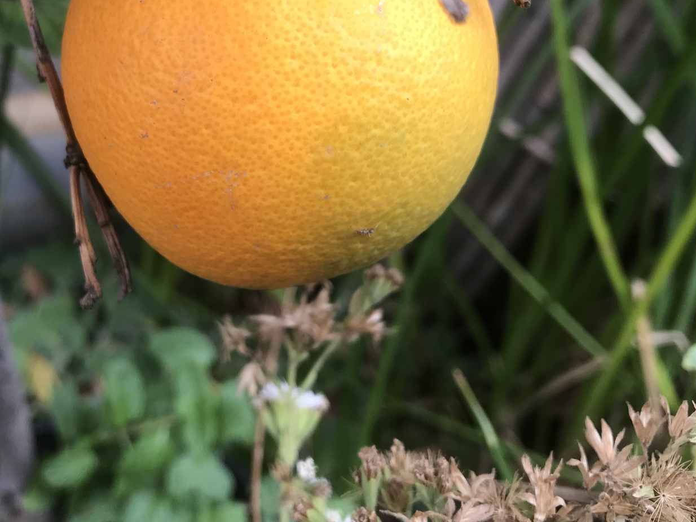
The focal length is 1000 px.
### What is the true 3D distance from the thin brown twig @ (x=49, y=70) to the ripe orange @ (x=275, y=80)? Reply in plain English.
The distance separating the thin brown twig @ (x=49, y=70) and the ripe orange @ (x=275, y=80) is roughly 1.7 inches.

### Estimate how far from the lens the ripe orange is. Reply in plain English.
Seen from the camera, the ripe orange lies at a depth of 6.3 inches.

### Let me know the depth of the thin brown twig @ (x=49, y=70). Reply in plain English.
The z-distance from the camera to the thin brown twig @ (x=49, y=70) is 7.1 inches.

